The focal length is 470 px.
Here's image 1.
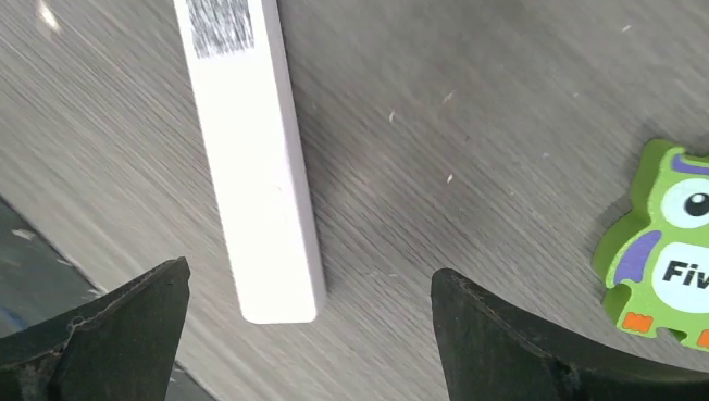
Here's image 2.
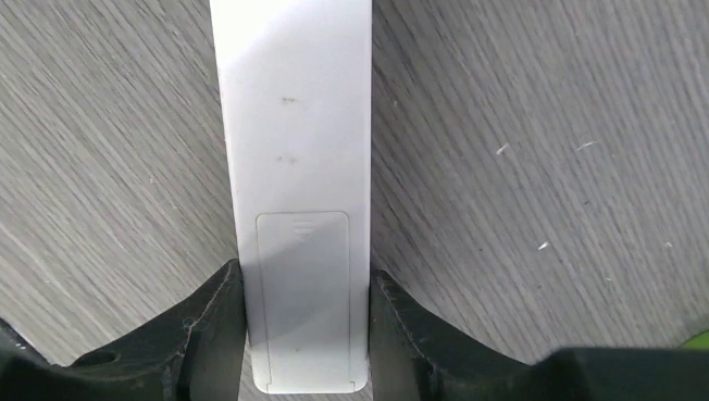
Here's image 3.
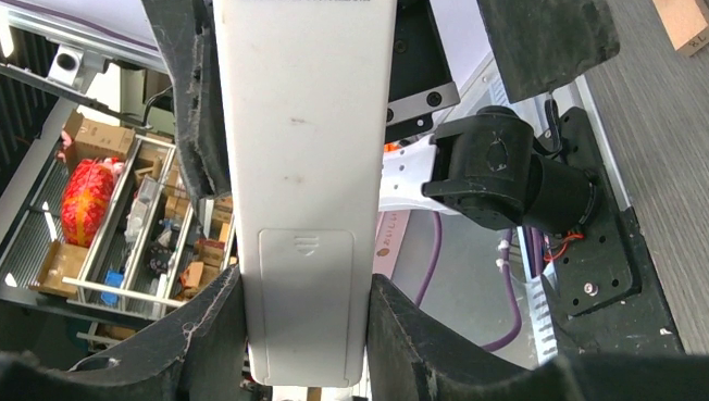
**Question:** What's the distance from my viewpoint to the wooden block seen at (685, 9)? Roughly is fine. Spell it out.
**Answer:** three hundred eighty-eight millimetres

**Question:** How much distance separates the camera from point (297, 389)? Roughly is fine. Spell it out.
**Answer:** nine hundred forty-nine millimetres

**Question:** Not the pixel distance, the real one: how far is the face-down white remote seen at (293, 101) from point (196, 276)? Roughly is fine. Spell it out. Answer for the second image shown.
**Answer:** seventy-four millimetres

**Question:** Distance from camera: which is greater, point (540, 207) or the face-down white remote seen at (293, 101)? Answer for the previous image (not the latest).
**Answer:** point (540, 207)

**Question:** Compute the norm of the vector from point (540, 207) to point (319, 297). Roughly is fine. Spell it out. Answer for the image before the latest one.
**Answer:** seventy-one millimetres

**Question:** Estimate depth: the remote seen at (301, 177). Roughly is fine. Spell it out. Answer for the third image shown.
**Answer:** one hundred ten millimetres

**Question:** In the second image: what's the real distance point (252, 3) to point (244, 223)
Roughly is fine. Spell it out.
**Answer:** fifty-one millimetres

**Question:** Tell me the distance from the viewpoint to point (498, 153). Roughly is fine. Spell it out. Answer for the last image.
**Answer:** three hundred seventy-two millimetres

